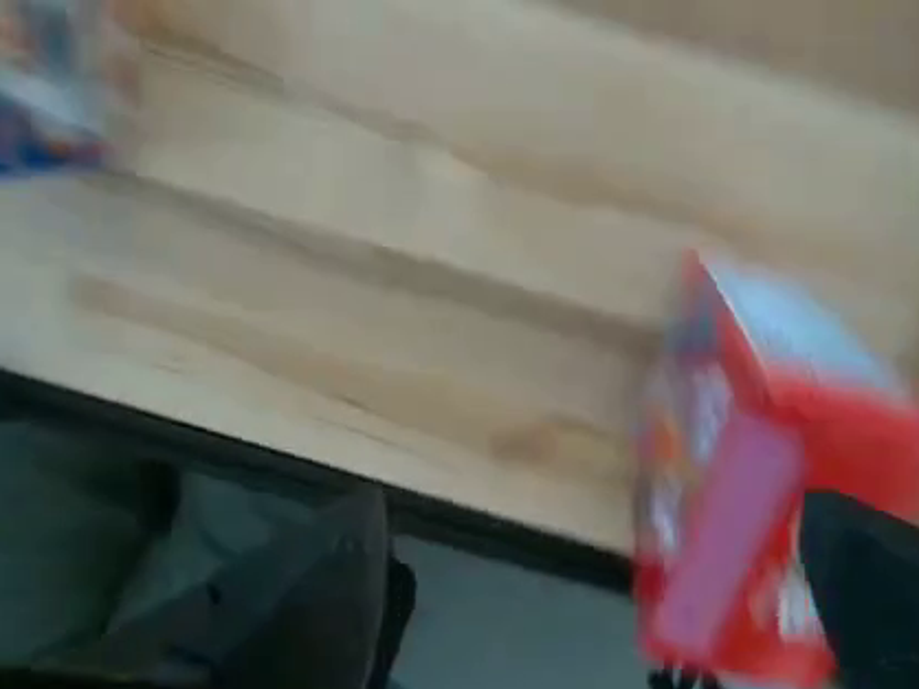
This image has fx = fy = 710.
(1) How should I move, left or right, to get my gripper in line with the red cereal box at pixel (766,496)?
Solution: Right!
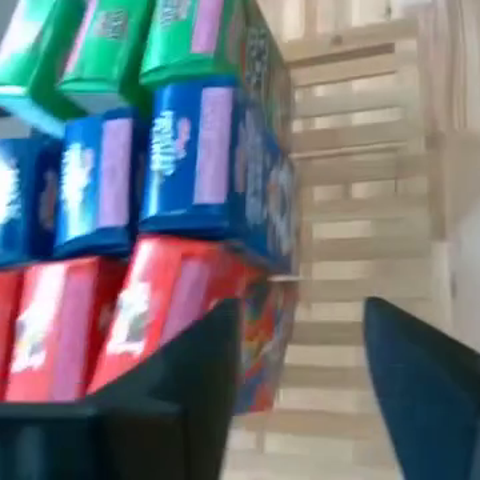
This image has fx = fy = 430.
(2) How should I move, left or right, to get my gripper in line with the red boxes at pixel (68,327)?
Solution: Left!
